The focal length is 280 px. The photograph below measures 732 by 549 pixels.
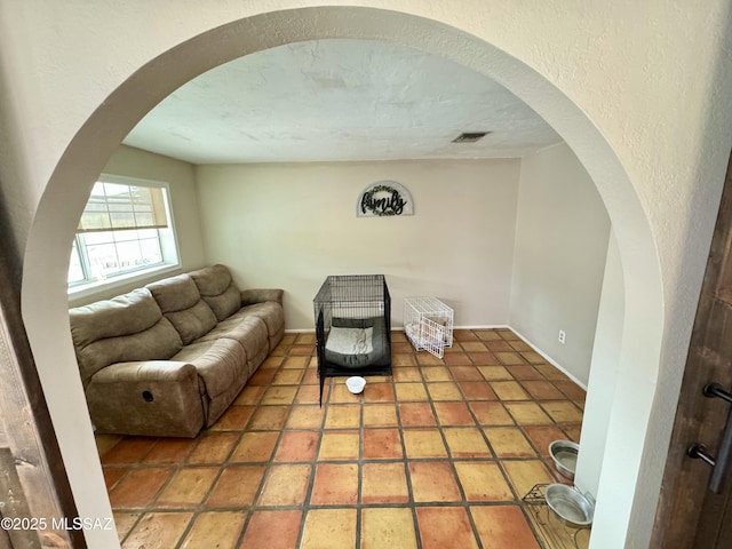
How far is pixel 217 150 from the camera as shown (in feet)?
8.57

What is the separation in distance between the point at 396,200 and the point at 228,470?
9.64 feet

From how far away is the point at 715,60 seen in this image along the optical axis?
57 centimetres

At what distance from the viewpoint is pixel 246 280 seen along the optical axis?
11.6ft

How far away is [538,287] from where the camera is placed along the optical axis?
300 cm

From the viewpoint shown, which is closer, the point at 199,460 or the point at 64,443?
the point at 64,443

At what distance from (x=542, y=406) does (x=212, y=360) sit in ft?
8.28

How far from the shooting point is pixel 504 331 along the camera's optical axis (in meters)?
3.55

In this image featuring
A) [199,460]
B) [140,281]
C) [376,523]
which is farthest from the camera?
[140,281]

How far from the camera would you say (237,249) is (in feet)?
11.3

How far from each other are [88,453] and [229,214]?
2.99m

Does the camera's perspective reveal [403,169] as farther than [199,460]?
Yes

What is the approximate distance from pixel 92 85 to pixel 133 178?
2470mm

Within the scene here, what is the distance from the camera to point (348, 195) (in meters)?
3.33

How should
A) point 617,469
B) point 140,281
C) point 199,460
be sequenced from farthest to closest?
point 140,281, point 199,460, point 617,469

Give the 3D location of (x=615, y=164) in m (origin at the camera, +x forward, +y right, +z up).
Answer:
(0.62, 0.57, 0.25)

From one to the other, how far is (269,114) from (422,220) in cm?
213

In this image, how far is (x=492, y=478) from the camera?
156 centimetres

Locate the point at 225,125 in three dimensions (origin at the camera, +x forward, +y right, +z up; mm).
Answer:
(1930, -983, 1047)

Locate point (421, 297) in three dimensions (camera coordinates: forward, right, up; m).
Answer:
(3.59, 0.72, -0.31)

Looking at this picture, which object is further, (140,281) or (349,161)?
(349,161)

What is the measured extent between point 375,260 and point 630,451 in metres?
2.88

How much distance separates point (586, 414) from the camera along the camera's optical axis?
1449 mm
